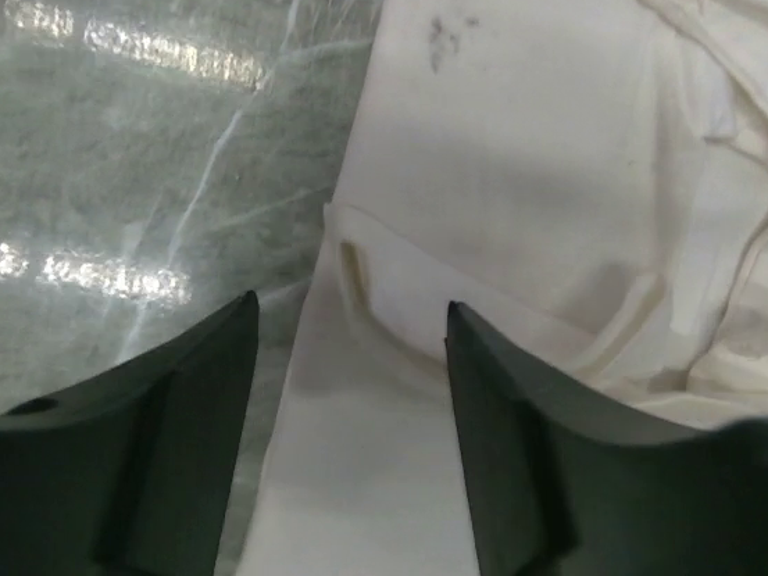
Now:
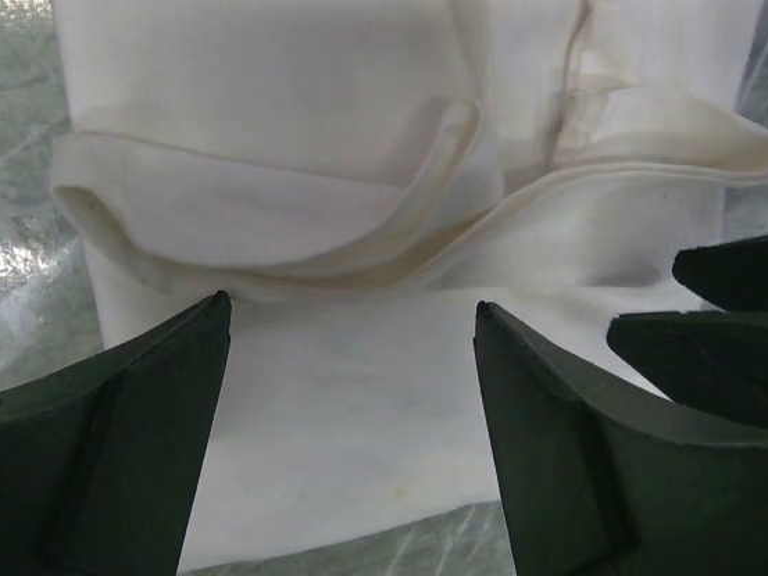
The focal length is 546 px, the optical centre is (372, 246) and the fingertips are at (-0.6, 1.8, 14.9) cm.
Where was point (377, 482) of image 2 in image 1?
out of view
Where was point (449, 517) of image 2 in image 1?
out of view
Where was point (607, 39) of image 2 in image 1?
out of view
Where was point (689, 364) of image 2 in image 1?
out of view
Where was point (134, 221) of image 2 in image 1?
[371, 285]
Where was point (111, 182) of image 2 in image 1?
[373, 251]
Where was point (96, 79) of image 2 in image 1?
[366, 169]
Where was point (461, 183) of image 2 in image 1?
[641, 343]
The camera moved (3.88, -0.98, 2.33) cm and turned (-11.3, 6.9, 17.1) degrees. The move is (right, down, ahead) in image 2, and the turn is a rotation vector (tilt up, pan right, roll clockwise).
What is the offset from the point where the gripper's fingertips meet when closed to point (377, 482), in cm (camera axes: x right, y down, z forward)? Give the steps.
Same point in image 1: out of view, so can't triangulate
Depth ≈ 20.9 cm
Right of the camera = (x - centre x) * depth / focal length = (377 - 372) * 20.9 / 546 = 0.2 cm
Down from the camera = (y - centre y) * depth / focal length = (482 - 246) * 20.9 / 546 = 9.0 cm
From the fingertips = (right, down, depth) - fingertips = (0.2, 9.0, 20.9) - (-0.6, 1.8, 14.9) = (0.8, 7.2, 6.0) cm
Between the fingers? no
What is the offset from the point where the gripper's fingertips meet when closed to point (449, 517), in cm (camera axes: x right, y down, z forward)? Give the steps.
Same point in image 1: out of view, so can't triangulate
Depth ≈ 26.2 cm
Right of the camera = (x - centre x) * depth / focal length = (449 - 372) * 26.2 / 546 = 3.7 cm
Down from the camera = (y - centre y) * depth / focal length = (517 - 246) * 26.2 / 546 = 13.0 cm
From the fingertips = (right, down, depth) - fingertips = (3.7, 13.0, 26.2) - (-0.6, 1.8, 14.9) = (4.3, 11.2, 11.3) cm
Between the fingers? no
